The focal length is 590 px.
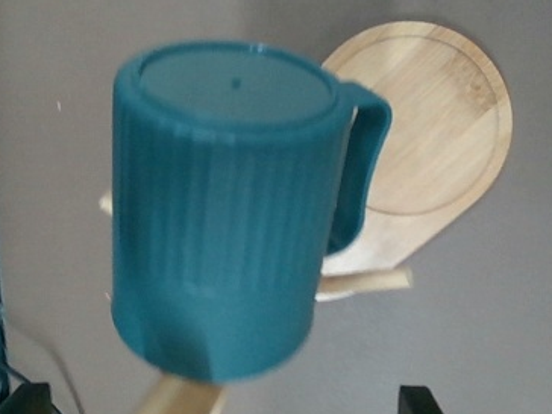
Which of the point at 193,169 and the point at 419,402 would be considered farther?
the point at 193,169

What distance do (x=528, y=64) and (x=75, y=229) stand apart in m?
0.35

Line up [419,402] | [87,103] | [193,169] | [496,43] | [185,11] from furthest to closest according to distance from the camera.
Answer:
[87,103], [185,11], [496,43], [193,169], [419,402]

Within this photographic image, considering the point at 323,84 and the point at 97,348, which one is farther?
the point at 97,348

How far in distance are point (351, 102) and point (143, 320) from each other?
100 mm

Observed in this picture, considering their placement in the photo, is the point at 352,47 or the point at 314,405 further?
the point at 314,405

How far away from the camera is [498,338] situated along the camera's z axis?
425mm

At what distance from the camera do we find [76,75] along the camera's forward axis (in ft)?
1.44

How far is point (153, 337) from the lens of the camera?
20.0 cm

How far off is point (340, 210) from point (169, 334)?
0.09 m

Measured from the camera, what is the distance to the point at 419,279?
426 millimetres

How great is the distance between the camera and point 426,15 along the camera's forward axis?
1.270 ft

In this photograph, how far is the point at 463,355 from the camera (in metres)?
0.43

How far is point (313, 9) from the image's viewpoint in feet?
1.31

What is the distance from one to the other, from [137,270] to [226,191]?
0.154ft

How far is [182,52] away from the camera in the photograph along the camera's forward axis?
7.83 inches

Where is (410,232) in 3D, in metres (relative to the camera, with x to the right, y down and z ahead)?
(0.092, 0.018, 0.409)

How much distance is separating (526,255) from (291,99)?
29.2 cm

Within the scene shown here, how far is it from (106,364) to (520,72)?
1.268 feet

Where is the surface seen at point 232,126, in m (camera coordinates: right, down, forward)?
(-0.012, -0.022, 0.161)

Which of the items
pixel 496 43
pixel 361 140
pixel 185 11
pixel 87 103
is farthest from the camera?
pixel 87 103

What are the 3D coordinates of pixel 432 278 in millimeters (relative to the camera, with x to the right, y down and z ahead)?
(112, 51, 424)

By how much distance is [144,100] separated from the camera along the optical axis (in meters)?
0.17
